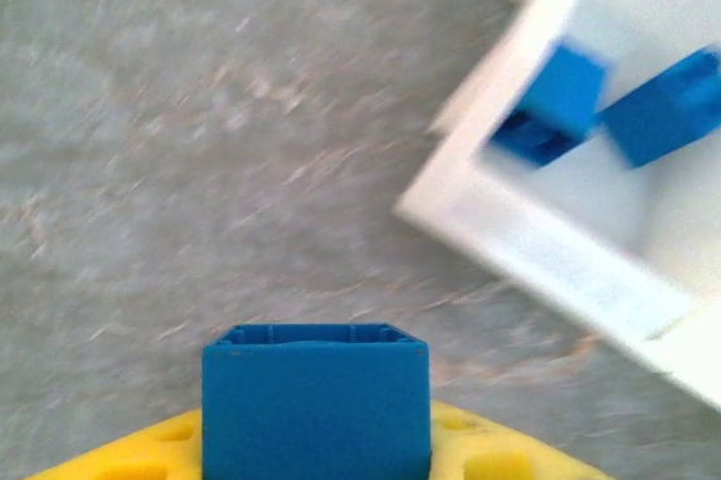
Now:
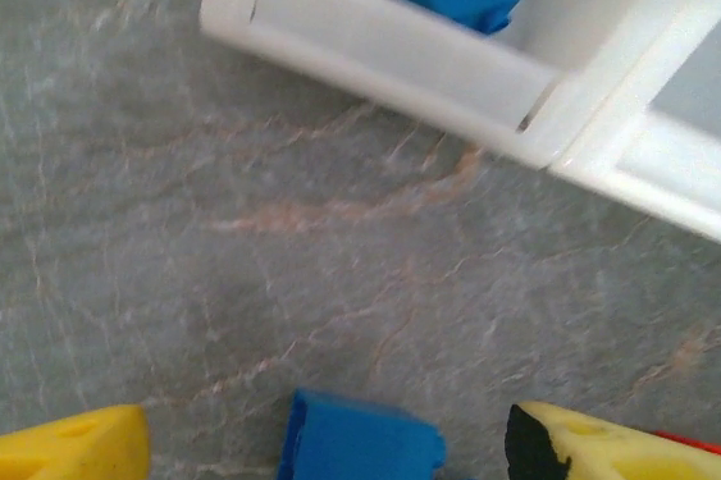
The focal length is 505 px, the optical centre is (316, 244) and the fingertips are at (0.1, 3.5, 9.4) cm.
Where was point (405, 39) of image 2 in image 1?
[570, 252]
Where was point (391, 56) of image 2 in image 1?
[554, 264]
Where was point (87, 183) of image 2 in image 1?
[267, 313]
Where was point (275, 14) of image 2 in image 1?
[471, 214]
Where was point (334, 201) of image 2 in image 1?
[471, 363]
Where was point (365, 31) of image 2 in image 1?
[538, 240]
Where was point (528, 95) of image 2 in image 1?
[665, 314]
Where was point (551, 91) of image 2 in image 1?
[686, 316]
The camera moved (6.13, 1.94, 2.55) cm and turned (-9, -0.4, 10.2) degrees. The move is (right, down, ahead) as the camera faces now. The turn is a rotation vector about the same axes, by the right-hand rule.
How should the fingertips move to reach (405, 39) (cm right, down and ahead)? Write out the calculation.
In image 1: (570, 252)
Lens distortion: small
With the camera's turn undone = (570, 252) rotated by (9, 0.4, -10.2) degrees = (569, 126)
Shift in x = 569 - 405 = 164 px
Pixels from centre = 569 - 316 = 253 px
Depth = (focal length * move right - pixels from centre * move ahead) / shift = (505 * 6.13 - 253 * 2.55) / 164 = (3095.65 - 645.15) / 164 = 2450.5 / 164 = 14.9 cm
Right of the camera = (x - centre x) * depth / focal length = (405 - 316) * 14.9 / 505 = 2.6 cm
Down from the camera = (y - centre y) * depth / focal length = (39 - 244) * 14.9 / 505 = -6.0 cm
Offset = (right, down, depth) - fingertips = (2.6, -6.0, 14.9) - (0.1, 3.5, 9.4) = (2.5, -9.5, 5.5) cm
Is that point where the fingertips would close? no
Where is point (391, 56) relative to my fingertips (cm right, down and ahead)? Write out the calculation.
In image 1: (554, 264)
Lens distortion: small
With the camera's turn undone = (554, 264) rotated by (9, 0.4, -10.2) degrees = (554, 141)
Shift in x = 554 - 391 = 163 px
Pixels from centre = 554 - 316 = 238 px
Depth = (focal length * move right - pixels from centre * move ahead) / shift = (505 * 6.13 - 238 * 2.55) / 163 = (3095.65 - 606.9) / 163 = 2488.75 / 163 = 15.3 cm
Right of the camera = (x - centre x) * depth / focal length = (391 - 316) * 15.3 / 505 = 2.3 cm
Down from the camera = (y - centre y) * depth / focal length = (56 - 244) * 15.3 / 505 = -5.7 cm
Offset = (right, down, depth) - fingertips = (2.3, -5.7, 15.3) - (0.1, 3.5, 9.4) = (2.2, -9.2, 5.9) cm
Is that point where the fingertips would close? no
